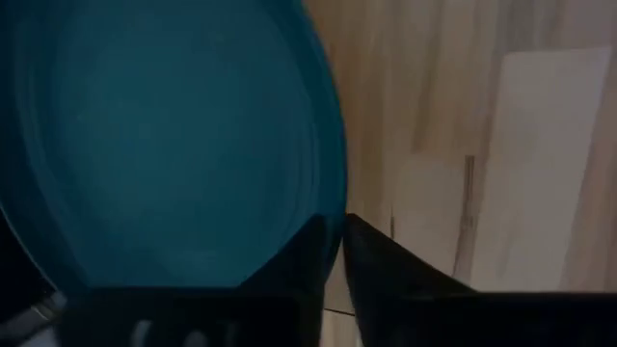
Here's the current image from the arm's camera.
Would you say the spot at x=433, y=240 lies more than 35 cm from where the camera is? no
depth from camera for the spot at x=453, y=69 14.6 cm
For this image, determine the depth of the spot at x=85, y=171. 17.0 cm
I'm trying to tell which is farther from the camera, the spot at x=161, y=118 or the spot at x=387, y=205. the spot at x=387, y=205
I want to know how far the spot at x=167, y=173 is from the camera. 15.6 cm
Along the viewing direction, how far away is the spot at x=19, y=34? 15.7 cm
